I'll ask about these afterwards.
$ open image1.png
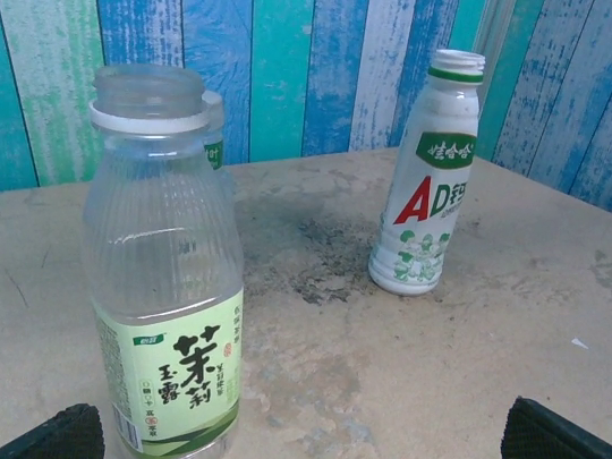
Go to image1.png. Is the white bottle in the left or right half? Right
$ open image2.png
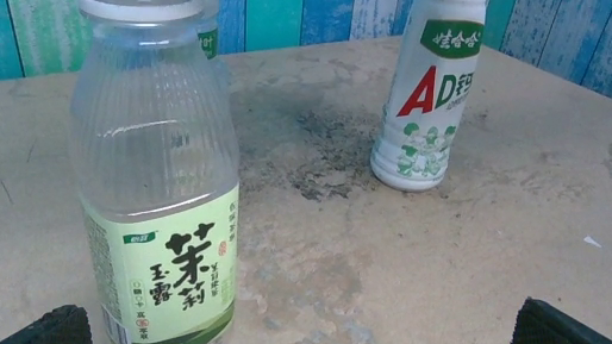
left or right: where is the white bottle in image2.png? Right
